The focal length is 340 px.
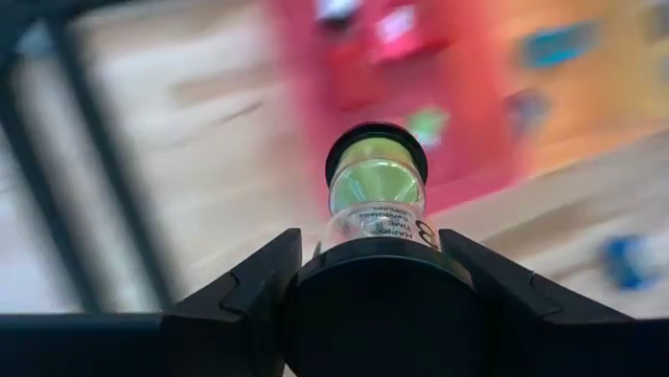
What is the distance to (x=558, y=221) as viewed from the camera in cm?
39.4

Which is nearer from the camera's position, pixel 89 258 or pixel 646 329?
pixel 646 329

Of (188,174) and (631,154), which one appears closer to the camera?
(188,174)

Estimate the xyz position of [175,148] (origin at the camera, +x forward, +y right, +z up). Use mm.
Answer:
(297, -143, 38)

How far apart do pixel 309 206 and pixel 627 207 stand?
1.303 feet

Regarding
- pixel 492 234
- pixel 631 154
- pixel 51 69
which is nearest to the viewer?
pixel 51 69

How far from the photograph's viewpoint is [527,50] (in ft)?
1.21

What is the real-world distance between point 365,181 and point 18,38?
317 millimetres

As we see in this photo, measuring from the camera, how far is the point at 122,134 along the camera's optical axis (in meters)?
0.29

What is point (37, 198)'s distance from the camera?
10.80 inches

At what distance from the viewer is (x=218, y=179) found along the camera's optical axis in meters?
0.31

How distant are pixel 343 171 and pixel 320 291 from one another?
68 mm

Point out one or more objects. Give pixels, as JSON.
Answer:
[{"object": "small sand timer", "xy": [377, 194]}]

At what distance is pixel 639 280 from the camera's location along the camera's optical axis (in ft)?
1.36

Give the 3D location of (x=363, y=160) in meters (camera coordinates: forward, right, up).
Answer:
(0.133, 0.010, 0.012)

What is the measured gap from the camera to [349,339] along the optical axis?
0.07 metres

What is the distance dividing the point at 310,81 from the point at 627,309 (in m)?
0.48

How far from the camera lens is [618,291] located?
42.0cm
